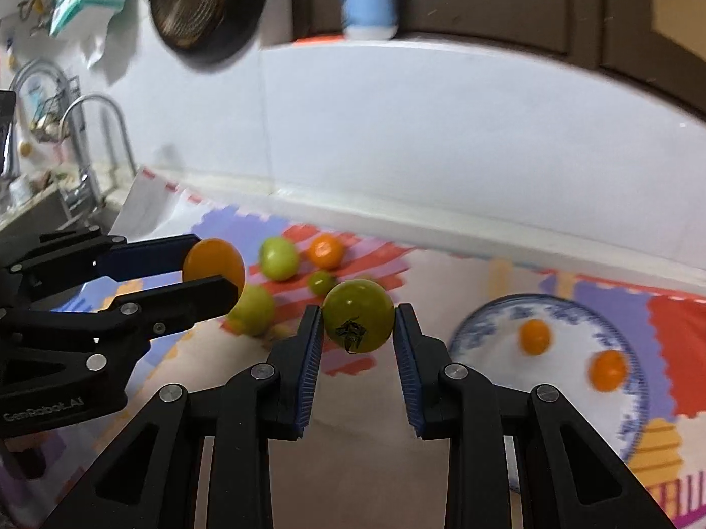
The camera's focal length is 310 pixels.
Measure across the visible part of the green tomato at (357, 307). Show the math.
Real size: about 3.1 cm
Endpoints: (353, 278), (364, 353)
Apparent size = sqrt((364 - 353)^2 + (353 - 278)^2) = 76 px
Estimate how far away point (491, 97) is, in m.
0.273
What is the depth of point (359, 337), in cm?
11.5
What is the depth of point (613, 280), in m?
0.294
